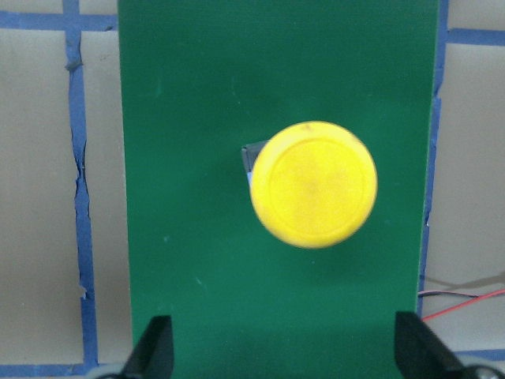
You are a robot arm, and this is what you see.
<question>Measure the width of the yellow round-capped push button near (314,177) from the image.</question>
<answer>4.4 cm</answer>
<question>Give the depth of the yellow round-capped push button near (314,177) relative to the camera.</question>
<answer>12.3 cm</answer>
